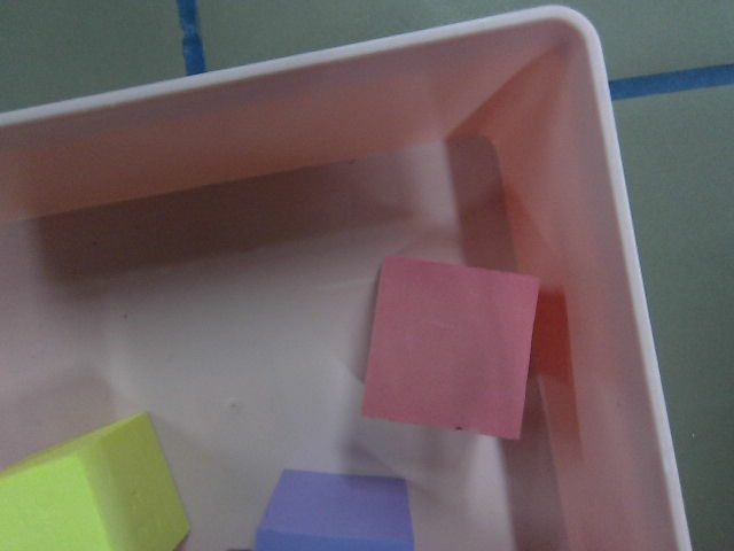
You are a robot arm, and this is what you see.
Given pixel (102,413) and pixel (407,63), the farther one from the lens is pixel (102,413).
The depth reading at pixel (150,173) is 0.236 m.
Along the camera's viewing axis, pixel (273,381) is 0.264 m out.
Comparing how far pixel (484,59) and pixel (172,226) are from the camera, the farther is pixel (172,226).
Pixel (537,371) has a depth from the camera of 0.261 m.
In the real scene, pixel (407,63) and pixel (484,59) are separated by 0.028 m, point to point.
